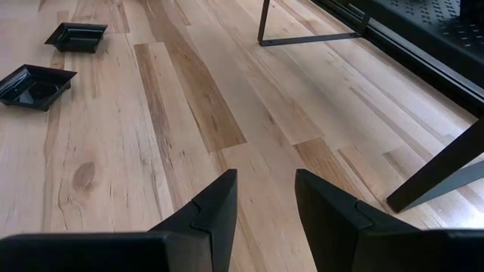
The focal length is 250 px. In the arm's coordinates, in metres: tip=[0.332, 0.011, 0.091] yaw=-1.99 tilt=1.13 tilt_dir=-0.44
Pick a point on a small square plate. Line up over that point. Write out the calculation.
Small square plate: at (34, 85)
Going straight down, the gripper lands at: (256, 257)
Error right in the picture ≈ -0.251 m
Error up in the picture ≈ 0.170 m
Picture right, in the arm's axes = (cos(yaw), sin(yaw)) = (cos(-1.99), sin(-1.99)) = (-0.407, -0.913)
Picture up, in the arm's axes = (-sin(yaw), cos(yaw)) = (0.913, -0.407)
Move = error right · picture right + error up · picture up = -0.251 · (-0.407, -0.913) + 0.170 · (0.913, -0.407) = (0.257, 0.160) m
Goal = tip + move = (0.332, 0.011) + (0.257, 0.160) = (0.589, 0.171) m
Length of the move = √(0.257² + 0.160²) = 0.303 m
Already lined up (within 0.02 m)? 0.303 ≥ 0.02, so no
